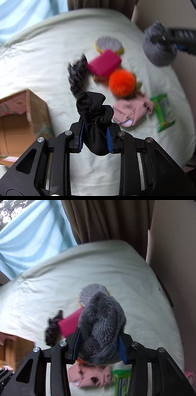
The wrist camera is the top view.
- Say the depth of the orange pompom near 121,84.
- 21.6 centimetres.
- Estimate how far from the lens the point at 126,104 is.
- 22.3 centimetres.
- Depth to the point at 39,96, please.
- 24.1 centimetres.
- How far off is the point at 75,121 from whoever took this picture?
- 22.6 centimetres.
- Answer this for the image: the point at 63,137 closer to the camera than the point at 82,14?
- Yes.
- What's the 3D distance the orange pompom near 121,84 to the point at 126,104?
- 5.0 centimetres.
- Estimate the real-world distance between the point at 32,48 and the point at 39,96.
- 26.2 centimetres.
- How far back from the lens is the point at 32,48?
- 30.3 centimetres.
